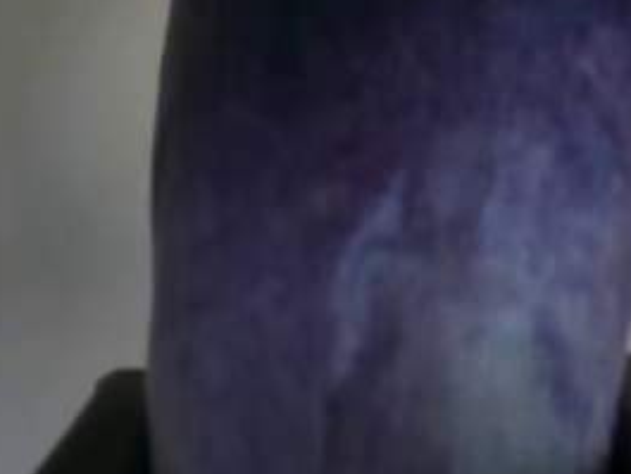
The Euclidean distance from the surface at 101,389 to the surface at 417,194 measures 0.041m.
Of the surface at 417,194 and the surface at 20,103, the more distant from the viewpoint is the surface at 20,103.
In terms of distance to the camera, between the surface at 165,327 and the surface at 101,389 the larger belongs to the surface at 101,389.
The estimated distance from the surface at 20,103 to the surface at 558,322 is 0.107m.
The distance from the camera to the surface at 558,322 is 0.086m.
